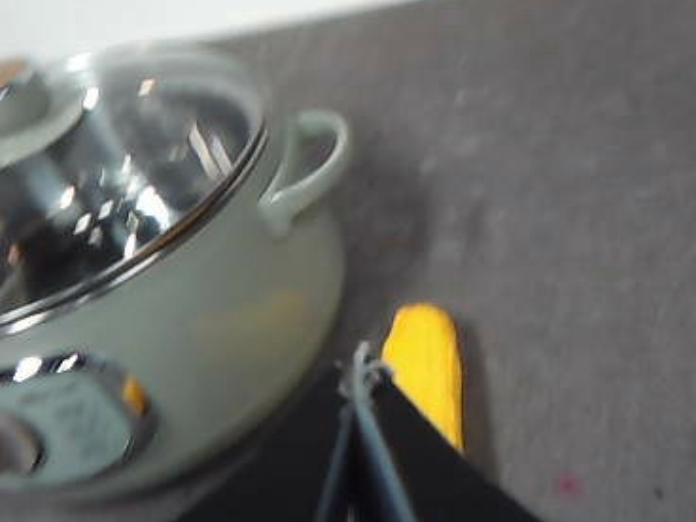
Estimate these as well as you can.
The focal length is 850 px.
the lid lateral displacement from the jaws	20.0 centimetres to the left
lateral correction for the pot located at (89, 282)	11.1 centimetres to the left
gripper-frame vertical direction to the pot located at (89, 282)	down
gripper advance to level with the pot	20.0 centimetres
